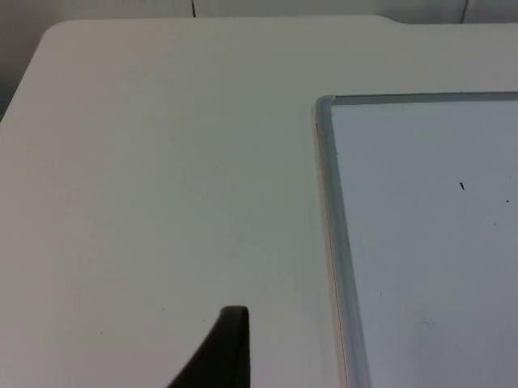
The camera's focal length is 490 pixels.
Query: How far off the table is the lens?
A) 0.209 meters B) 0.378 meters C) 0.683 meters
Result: B
